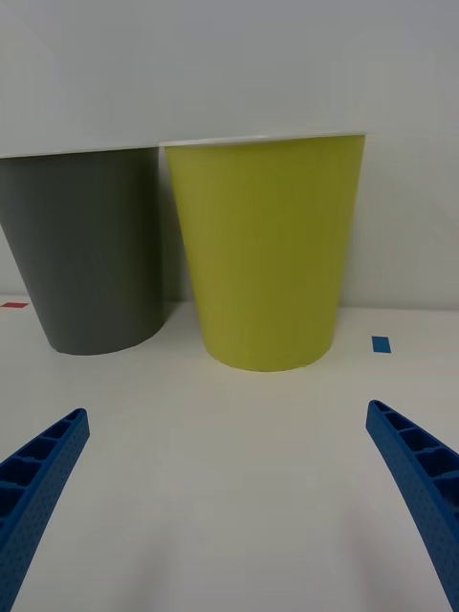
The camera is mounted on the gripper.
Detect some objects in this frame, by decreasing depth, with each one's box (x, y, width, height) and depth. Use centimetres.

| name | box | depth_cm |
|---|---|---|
| dark gray cup | [0, 149, 164, 206] | 38.8 |
| yellow-green cup | [165, 135, 199, 236] | 32.7 |

